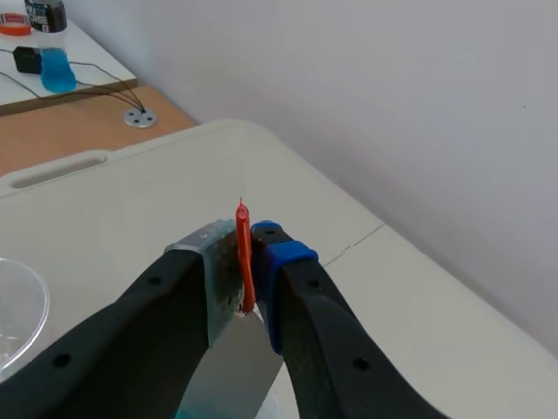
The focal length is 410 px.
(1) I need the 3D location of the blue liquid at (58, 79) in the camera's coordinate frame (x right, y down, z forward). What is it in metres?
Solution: (-0.499, -0.323, 0.875)
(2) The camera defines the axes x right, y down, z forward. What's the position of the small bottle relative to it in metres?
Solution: (-0.459, -0.411, 0.766)
